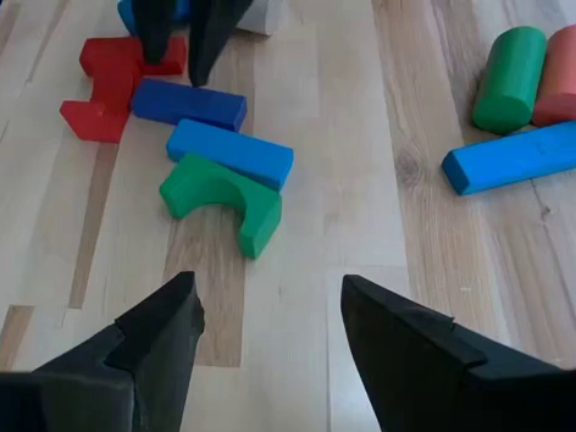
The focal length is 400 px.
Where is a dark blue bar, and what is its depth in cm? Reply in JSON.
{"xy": [189, 103], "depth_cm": 26.1}
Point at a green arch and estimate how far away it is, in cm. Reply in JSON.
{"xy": [217, 197], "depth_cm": 22.8}
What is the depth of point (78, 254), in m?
0.234
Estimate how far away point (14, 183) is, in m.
0.262
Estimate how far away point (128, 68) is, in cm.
27.1
